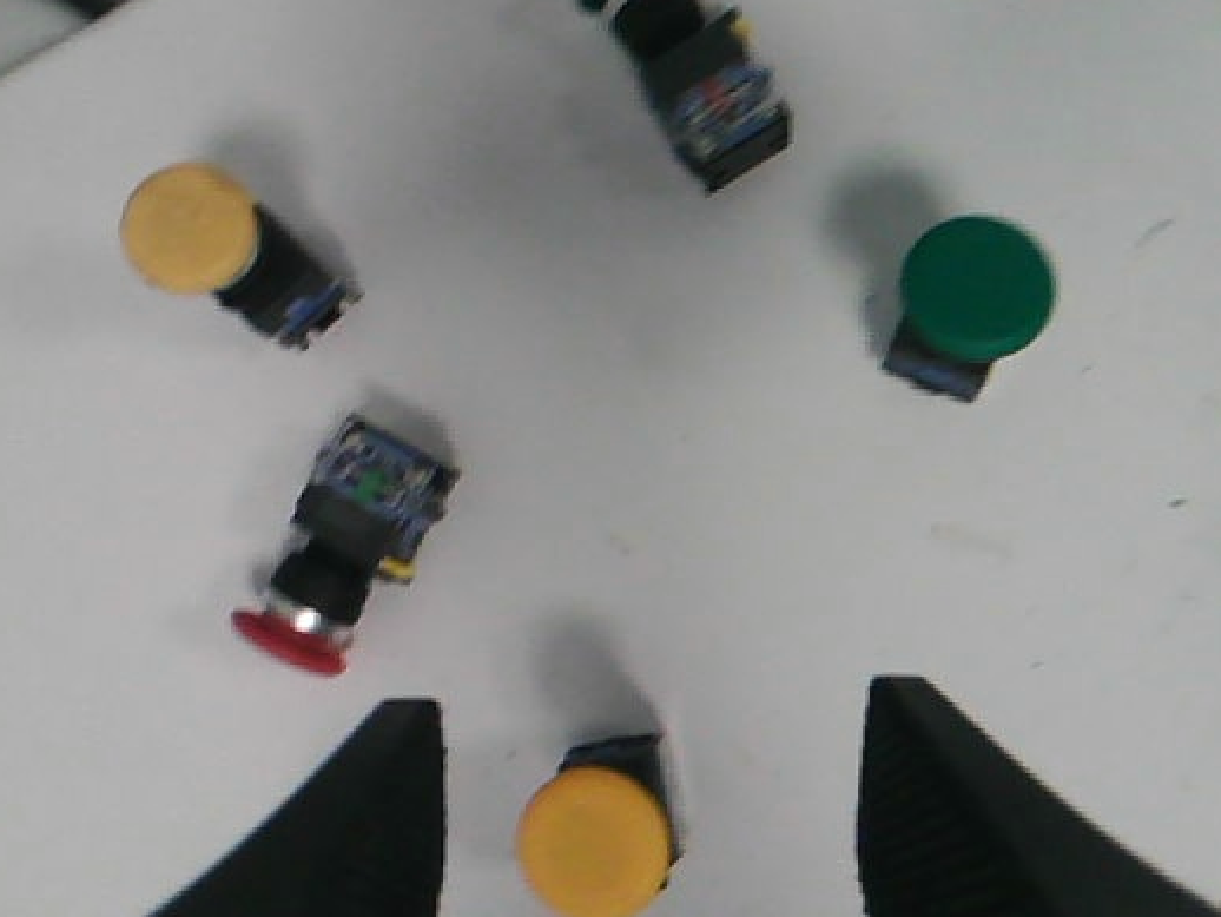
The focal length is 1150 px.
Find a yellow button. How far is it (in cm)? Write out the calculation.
Location: (192, 232)
Opposite edges: (121, 228), (258, 228)
Apparent size = 258 - 121 = 137 px
Actual size: about 3.8 cm
Depth = focal length * actual size / apparent size = 1150 * 3.8 / 137 = 31.9 cm
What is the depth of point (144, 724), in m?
0.382
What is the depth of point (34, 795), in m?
0.385
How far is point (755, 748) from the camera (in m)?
0.358
